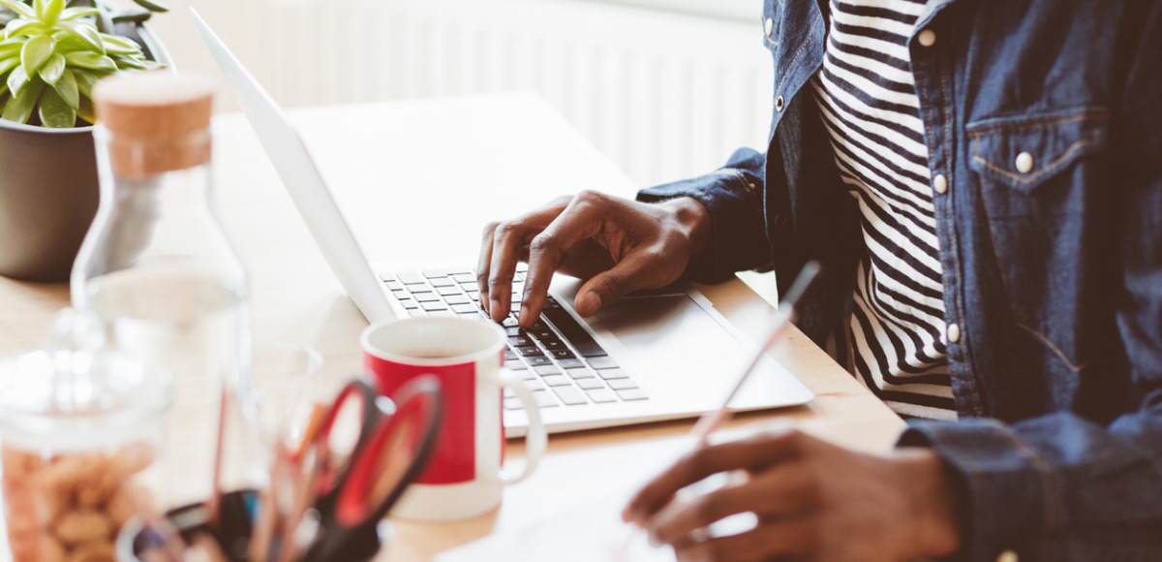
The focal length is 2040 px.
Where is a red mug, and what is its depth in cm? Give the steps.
Position in the image: (463, 415)
Opposite edges: (428, 317), (483, 512)
Size in the image = sqrt((483 - 428)^2 + (512 - 317)^2) = 203 px
Real size: about 10.4 cm
Depth = focal length * real size / size in the image = 2040 * 10.4 / 203 = 104.5 cm
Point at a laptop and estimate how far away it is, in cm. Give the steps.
Position in the image: (562, 342)
Opposite edges: (194, 16), (803, 403)
Size in the image = sqrt((803 - 194)^2 + (403 - 16)^2) = 722 px
Real size: about 43.9 cm
Depth = focal length * real size / size in the image = 2040 * 43.9 / 722 = 124.0 cm
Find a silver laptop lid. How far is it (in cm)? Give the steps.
Position in the image: (301, 181)
Opposite edges: (192, 7), (384, 319)
Size in the image = sqrt((384 - 192)^2 + (319 - 7)^2) = 366 px
Real size: about 22.1 cm
Depth = focal length * real size / size in the image = 2040 * 22.1 / 366 = 123.2 cm
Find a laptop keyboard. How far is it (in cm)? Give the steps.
Position in the image: (529, 348)
Opposite edges: (380, 276), (645, 399)
Size in the image = sqrt((645 - 380)^2 + (399 - 276)^2) = 292 px
Real size: about 17.9 cm
Depth = focal length * real size / size in the image = 2040 * 17.9 / 292 = 125.1 cm
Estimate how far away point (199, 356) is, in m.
0.990
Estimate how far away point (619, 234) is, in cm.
137.5
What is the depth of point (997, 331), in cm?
127.7
